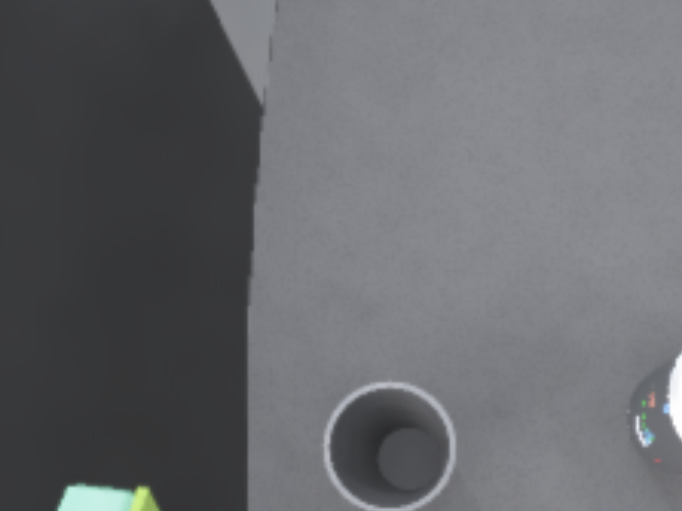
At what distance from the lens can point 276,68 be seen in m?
0.56

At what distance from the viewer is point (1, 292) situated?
0.52m

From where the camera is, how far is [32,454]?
0.54m

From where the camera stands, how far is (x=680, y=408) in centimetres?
31.2

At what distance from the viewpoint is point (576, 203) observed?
0.47 m

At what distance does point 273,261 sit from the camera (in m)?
0.50
